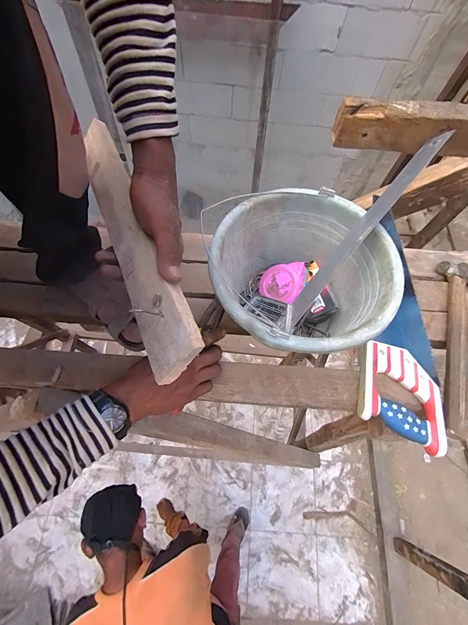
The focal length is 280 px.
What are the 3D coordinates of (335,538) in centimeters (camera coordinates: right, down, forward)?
(57.8, 128.5, 156.7)

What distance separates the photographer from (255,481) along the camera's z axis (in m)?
1.667

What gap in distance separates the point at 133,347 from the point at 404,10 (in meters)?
1.954

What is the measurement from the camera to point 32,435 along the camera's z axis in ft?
0.908

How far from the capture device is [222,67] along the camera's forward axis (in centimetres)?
155.2

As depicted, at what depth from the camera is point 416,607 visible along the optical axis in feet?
4.594

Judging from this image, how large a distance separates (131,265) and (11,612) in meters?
1.944

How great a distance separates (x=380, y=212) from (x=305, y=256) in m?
0.145

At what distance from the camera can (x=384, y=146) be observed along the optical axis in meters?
0.401

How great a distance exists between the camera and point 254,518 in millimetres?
1573

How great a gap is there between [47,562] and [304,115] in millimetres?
2904

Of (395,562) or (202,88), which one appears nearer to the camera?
(395,562)

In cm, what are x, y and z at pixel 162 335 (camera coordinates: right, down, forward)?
(-7.0, 2.3, 27.0)

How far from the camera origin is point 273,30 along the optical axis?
125.6 cm

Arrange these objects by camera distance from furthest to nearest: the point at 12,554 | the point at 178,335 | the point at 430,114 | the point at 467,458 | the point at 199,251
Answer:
the point at 467,458 → the point at 12,554 → the point at 199,251 → the point at 430,114 → the point at 178,335

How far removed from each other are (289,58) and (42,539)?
2.909 metres

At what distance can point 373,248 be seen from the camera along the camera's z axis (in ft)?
1.260

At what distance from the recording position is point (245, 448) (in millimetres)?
642

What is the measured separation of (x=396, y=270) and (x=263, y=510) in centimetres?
173.2

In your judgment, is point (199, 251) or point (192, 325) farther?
point (199, 251)

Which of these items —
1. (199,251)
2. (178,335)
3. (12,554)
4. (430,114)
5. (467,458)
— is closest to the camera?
(178,335)

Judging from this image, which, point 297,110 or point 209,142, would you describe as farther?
point 209,142

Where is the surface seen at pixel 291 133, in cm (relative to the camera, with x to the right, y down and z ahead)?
(40.0, -124.8, 192.2)
